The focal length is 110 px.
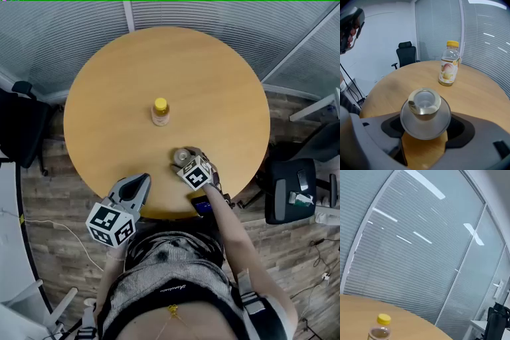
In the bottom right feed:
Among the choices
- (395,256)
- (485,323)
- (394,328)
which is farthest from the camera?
(485,323)

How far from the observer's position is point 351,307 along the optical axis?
544mm

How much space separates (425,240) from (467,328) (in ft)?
6.016

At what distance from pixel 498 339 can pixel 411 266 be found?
100.9 centimetres

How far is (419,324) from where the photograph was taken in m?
0.638

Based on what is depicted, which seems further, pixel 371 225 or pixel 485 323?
pixel 485 323

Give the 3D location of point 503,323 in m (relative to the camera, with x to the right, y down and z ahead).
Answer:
(0.672, 0.538, 0.654)

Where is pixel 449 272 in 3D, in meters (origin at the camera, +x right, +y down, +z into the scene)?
(0.291, 0.199, 1.253)

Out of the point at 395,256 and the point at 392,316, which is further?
the point at 395,256

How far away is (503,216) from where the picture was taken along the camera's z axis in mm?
1870

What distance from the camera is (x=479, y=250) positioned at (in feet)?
5.002

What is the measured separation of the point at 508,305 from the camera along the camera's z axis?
3392mm

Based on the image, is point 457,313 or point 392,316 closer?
point 392,316

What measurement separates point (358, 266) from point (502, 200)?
2436 millimetres

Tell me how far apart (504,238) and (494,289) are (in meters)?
1.095

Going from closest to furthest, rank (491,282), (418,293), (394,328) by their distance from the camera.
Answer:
(394,328)
(418,293)
(491,282)

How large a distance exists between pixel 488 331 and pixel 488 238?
4.737 ft

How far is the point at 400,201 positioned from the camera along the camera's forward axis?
90.6 cm

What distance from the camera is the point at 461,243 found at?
1.310m

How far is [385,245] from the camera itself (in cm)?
87.0

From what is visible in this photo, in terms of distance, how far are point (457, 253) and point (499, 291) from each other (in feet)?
6.337

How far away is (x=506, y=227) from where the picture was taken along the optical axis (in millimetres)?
1958

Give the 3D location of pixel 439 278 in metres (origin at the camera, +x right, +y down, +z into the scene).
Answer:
(0.163, 0.254, 1.181)
